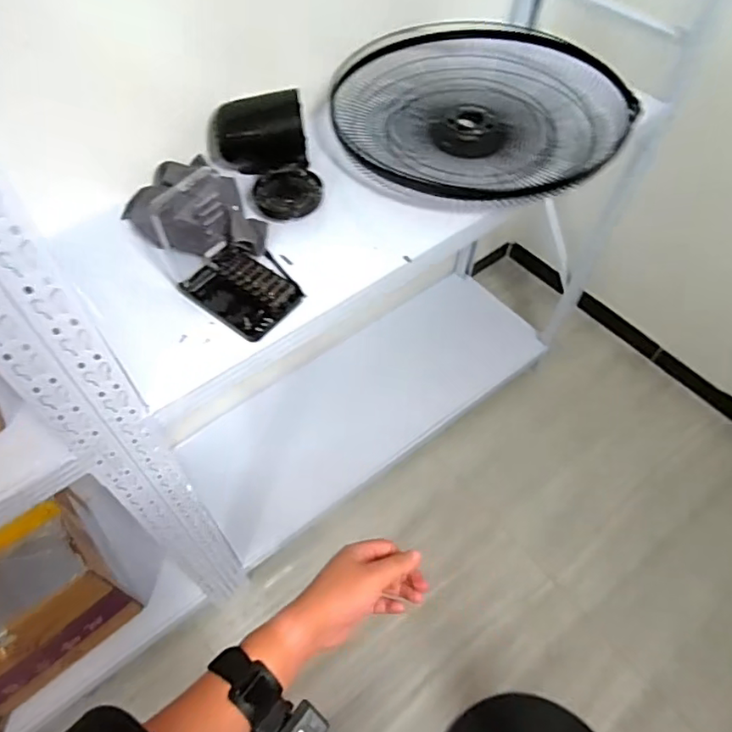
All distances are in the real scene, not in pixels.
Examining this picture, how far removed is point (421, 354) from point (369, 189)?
0.829 meters

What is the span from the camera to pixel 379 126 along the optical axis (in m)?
1.007

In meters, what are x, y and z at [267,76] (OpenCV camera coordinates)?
(-0.176, -0.513, 0.976)

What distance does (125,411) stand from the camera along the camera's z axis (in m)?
0.672

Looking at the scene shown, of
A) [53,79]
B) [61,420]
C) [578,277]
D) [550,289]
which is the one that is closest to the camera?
[61,420]

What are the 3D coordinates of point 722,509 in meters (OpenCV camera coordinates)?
(0.958, 0.388, 1.600)

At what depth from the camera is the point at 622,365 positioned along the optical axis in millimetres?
1756

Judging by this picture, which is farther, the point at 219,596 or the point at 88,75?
the point at 219,596

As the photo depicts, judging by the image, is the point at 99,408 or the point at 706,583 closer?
the point at 99,408

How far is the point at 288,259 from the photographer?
2.781 feet

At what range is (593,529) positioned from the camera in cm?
151.2

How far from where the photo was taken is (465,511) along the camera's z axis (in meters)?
1.528

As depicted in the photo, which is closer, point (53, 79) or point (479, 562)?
point (53, 79)

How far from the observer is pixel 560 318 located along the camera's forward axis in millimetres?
1629

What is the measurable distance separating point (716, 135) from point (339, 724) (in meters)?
1.871

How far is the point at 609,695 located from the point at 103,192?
151.9 centimetres

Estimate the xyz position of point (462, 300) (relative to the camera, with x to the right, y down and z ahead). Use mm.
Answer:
(300, -208, 1800)

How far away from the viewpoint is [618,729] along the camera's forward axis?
4.339ft

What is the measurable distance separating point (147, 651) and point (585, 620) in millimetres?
1050

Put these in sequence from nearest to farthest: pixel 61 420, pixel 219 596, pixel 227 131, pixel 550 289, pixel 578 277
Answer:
1. pixel 61 420
2. pixel 227 131
3. pixel 219 596
4. pixel 578 277
5. pixel 550 289

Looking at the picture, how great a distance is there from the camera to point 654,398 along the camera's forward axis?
174.1cm

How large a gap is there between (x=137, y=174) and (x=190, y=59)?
202 millimetres

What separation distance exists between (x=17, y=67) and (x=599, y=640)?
1.626 metres
